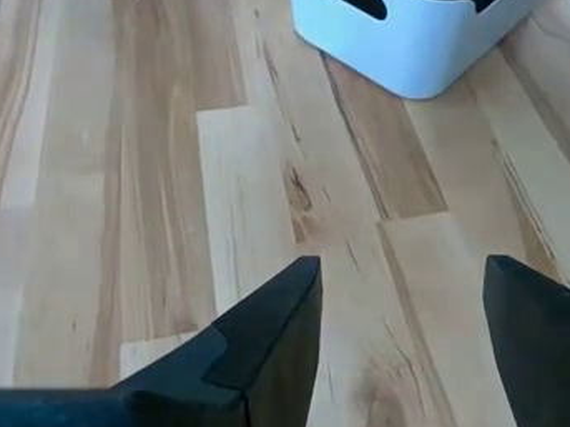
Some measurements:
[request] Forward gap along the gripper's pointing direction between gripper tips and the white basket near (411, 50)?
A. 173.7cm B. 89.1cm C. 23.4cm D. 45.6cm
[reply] C. 23.4cm
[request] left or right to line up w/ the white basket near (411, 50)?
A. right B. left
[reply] A. right
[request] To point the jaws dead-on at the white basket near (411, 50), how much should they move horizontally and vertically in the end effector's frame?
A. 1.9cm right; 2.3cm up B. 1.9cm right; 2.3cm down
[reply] A. 1.9cm right; 2.3cm up
